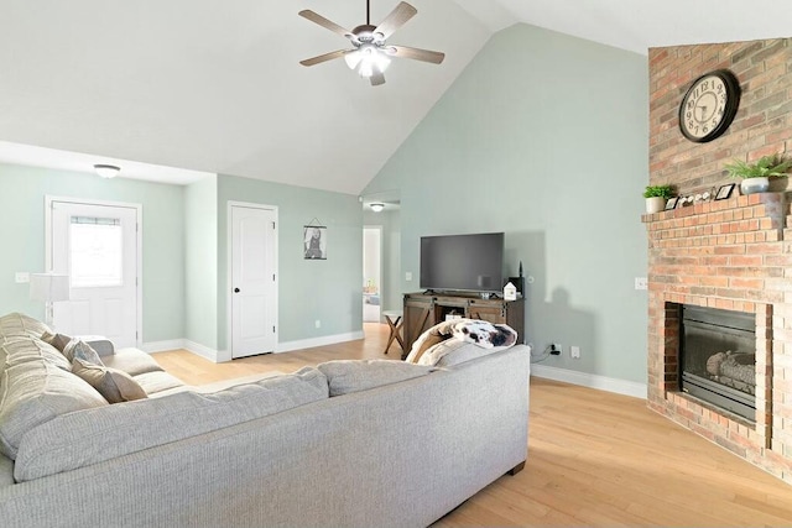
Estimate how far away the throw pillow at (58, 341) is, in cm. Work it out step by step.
Edges: (44, 331), (66, 345)
Actual span ≈ 15.0 cm
Apparent span = √((66 − 44)² + (345 − 331)²) = 26 px
Focal length ≈ 420 px
Depth = focal length × actual span ÷ apparent span = 420 × 15.0 ÷ 26 = 242.3 cm
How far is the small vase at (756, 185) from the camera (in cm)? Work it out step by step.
Edges: (739, 187), (769, 183)
Actual span ≈ 19.1 cm
Apparent span = √((769 − 739)² + (187 − 183)²) = 30 px
Depth = focal length × actual span ÷ apparent span = 420 × 19.1 ÷ 30 = 267.4 cm
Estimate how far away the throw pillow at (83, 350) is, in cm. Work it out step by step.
Edges: (61, 351), (99, 355)
Actual span ≈ 19.9 cm
Apparent span = √((99 − 61)² + (355 − 351)²) = 38 px
Depth = focal length × actual span ÷ apparent span = 420 × 19.9 ÷ 38 = 219.9 cm
